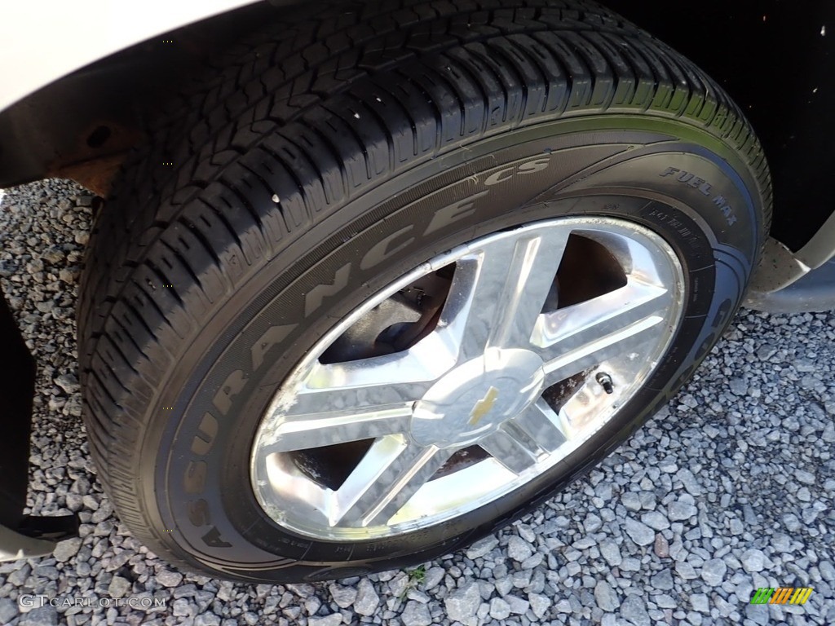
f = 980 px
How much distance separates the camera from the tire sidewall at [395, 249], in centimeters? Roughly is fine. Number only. 83
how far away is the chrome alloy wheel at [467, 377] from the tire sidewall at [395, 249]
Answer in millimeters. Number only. 198
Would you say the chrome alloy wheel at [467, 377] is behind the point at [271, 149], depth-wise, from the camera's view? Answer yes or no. Yes
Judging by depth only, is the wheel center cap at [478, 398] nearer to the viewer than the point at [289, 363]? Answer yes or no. No
